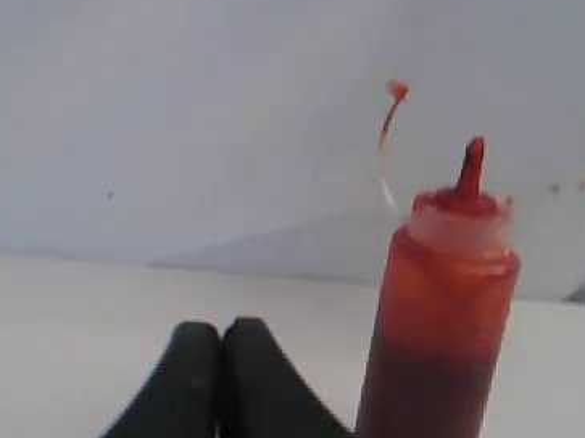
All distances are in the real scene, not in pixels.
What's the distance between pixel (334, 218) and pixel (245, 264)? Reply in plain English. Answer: That's roughly 3.5 inches.
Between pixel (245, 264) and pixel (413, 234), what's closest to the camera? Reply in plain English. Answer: Closer: pixel (413, 234)
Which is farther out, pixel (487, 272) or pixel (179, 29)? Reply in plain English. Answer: It would be pixel (179, 29).
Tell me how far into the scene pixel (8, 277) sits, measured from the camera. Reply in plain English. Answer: 25.1 inches from the camera.
